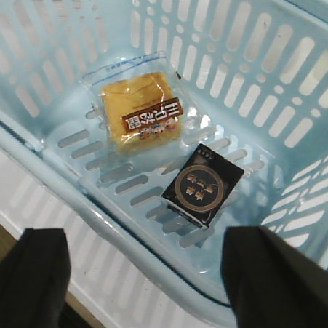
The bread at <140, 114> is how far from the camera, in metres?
That's 0.37 metres.

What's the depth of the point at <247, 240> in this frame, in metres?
I'd estimate 0.10 metres.

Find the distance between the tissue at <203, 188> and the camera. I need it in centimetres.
It's roughly 36 centimetres from the lens.

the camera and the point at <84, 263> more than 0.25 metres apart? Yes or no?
yes

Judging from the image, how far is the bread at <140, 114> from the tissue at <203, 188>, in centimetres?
About 10 centimetres, straight-line.

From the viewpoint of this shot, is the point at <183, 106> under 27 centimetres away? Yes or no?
no

